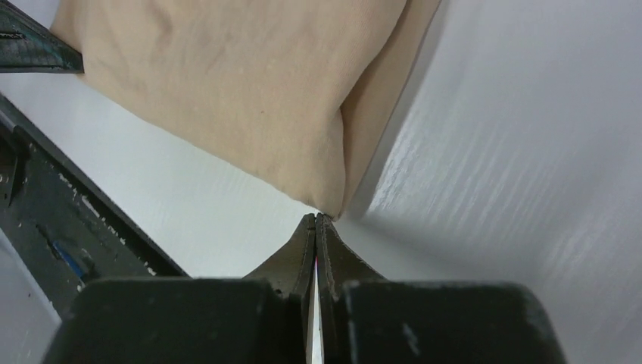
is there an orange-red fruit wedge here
No.

